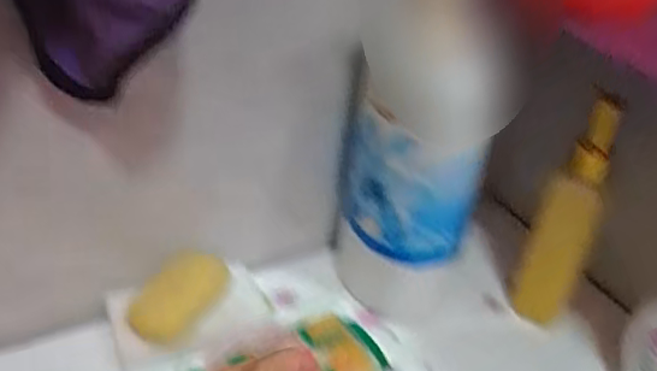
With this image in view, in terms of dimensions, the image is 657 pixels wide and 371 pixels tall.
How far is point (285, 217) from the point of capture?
563mm

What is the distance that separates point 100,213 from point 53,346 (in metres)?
0.095

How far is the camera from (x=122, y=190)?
0.490 meters

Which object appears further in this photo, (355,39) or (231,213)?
(231,213)

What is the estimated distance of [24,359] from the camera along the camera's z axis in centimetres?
47.1

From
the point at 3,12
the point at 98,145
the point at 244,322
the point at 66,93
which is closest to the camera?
the point at 3,12

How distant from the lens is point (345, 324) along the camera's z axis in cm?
49.1

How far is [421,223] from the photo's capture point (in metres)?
0.473

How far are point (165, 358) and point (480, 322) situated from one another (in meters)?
0.225

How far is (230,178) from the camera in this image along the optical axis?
0.520 m

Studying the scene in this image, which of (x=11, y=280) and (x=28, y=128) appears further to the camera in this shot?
(x=11, y=280)

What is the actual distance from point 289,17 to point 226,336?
8.69 inches

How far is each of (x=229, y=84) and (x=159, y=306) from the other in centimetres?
15.5

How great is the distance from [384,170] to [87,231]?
220mm

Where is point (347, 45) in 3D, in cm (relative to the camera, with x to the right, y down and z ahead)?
(1.3, -9.5, 47.5)

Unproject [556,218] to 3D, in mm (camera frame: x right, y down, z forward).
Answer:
(156, 23, 479)

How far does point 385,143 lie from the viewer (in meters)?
0.455

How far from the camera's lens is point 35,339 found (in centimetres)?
48.4

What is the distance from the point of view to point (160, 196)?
50.4cm

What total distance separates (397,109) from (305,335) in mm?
167

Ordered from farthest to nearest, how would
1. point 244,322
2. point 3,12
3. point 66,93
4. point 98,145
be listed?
point 244,322 → point 98,145 → point 66,93 → point 3,12

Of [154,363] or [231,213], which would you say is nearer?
[154,363]

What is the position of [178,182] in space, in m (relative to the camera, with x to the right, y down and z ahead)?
(-0.107, -0.002, 0.500)
